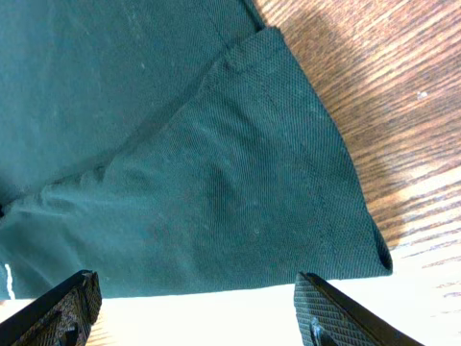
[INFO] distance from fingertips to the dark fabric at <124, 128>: 125 mm
